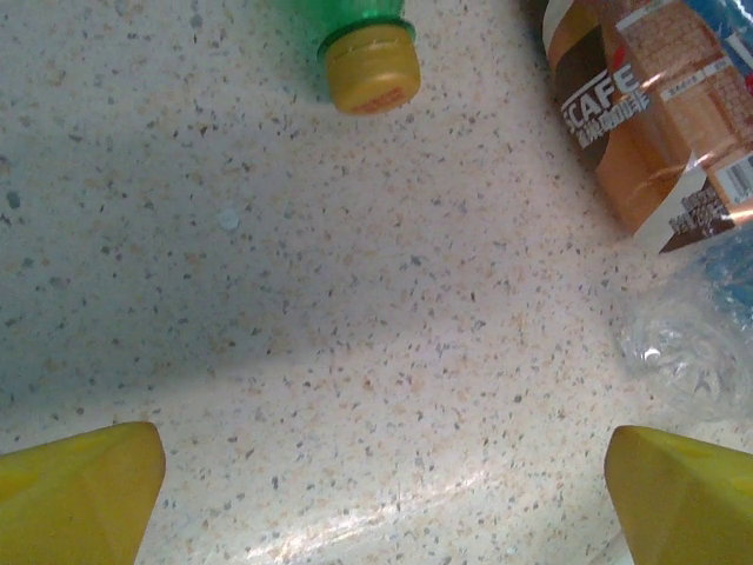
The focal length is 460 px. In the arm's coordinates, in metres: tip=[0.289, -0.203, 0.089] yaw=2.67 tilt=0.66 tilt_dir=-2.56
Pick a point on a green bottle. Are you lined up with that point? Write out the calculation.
Green bottle: at (366, 60)
Going straight down, the gripper lands at: (306, 395)
Gap right in the picture ≈ 0.009 m
Gap up in the picture ≈ 0.104 m
Picture right, in the arm's axes = (cos(yaw), sin(yaw)) = (cos(2.67), sin(2.67)) = (-0.891, 0.454)
Picture up, in the arm's axes = (-sin(yaw), cos(yaw)) = (-0.454, -0.891)
Move = gap right · picture right + gap up · picture up = 0.009 · (-0.891, 0.454) + 0.104 · (-0.454, -0.891) = (-0.055, -0.089) m
Target = tip + move = (0.289, -0.203) + (-0.055, -0.089) = (0.234, -0.292) m
Length of the move = √((-0.055)² + (-0.089)²) = 0.105 m
Lined up (within 0.02 m)? 0.105 ≥ 0.02, so no
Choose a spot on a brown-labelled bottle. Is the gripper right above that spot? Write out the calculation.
Brown-labelled bottle: at (659, 118)
Going straight down, the gripper lands at: (306, 395)
Gap right in the picture ≈ 0.116 m
Gap up in the picture ≈ 0.100 m
Picture right, in the arm's axes = (cos(yaw), sin(yaw)) = (cos(2.67), sin(2.67)) = (-0.891, 0.454)
Picture up, in the arm's axes = (-sin(yaw), cos(yaw)) = (-0.454, -0.891)
Move = gap right · picture right + gap up · picture up = 0.116 · (-0.891, 0.454) + 0.100 · (-0.454, -0.891) = (-0.149, -0.036) m
Target = tip + move = (0.289, -0.203) + (-0.149, -0.036) = (0.140, -0.239) m
Length of the move = √((-0.149)² + (-0.036)²) = 0.153 m
Lined up (within 0.02 m)? 0.153 ≥ 0.02, so no
